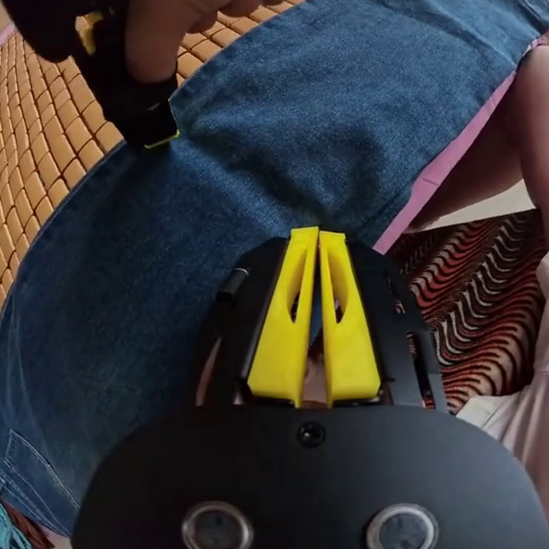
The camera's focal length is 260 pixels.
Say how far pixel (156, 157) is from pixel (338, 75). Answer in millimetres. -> 169 millimetres
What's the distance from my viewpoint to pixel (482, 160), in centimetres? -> 34.4 centimetres
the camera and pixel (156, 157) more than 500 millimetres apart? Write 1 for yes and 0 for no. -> 0
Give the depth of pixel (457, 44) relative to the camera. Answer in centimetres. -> 15.8 centimetres
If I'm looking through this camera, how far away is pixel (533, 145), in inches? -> 7.1 inches
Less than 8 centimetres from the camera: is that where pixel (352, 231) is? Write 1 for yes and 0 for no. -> 0
